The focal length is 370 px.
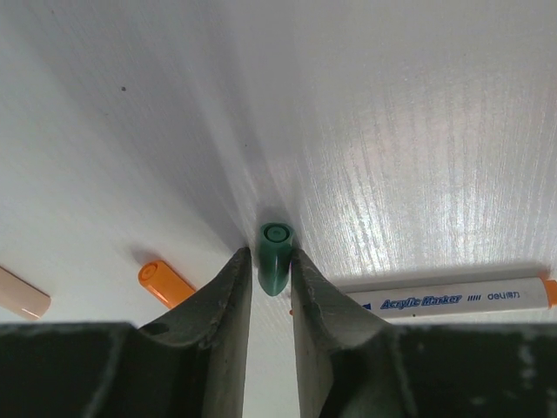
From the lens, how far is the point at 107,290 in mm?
171

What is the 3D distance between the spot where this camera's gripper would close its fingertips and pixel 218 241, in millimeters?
22

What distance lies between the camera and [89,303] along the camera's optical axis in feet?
0.589

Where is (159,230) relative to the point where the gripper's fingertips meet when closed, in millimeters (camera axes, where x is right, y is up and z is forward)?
(-41, 10, -10)

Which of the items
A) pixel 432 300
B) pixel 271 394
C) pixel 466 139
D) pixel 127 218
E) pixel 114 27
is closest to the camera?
pixel 114 27

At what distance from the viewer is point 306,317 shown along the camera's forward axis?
0.082 meters

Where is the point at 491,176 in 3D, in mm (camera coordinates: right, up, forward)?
(67, 10, 118)

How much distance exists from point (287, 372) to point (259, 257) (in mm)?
122

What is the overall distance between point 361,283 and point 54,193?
124mm

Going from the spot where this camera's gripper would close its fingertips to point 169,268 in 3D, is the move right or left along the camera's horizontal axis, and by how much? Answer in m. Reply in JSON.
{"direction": "left", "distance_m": 0.042}

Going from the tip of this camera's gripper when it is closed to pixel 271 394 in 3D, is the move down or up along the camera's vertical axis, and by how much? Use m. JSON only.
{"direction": "down", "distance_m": 0.113}

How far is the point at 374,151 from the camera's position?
11.2cm

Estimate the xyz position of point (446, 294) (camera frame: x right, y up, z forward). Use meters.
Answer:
(0.071, -0.036, 0.158)

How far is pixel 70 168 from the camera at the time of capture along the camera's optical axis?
0.119 meters

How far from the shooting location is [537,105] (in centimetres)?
10.0

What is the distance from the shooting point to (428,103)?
0.330 feet

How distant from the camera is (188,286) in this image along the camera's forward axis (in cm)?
16.3

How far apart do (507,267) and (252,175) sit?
112mm

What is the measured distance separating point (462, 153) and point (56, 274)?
16.7 centimetres

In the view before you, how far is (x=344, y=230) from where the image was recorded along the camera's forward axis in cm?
13.7

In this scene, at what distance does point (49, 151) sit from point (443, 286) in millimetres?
157

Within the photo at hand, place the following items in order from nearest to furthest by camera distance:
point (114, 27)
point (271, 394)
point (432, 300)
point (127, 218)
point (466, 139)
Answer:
point (114, 27) → point (466, 139) → point (127, 218) → point (432, 300) → point (271, 394)

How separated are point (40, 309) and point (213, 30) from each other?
15.5 centimetres

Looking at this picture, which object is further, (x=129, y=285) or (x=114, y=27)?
(x=129, y=285)

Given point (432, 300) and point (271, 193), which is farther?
point (432, 300)

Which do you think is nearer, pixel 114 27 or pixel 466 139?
pixel 114 27

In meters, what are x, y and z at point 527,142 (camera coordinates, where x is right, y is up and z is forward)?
(0.072, 0.019, 0.109)
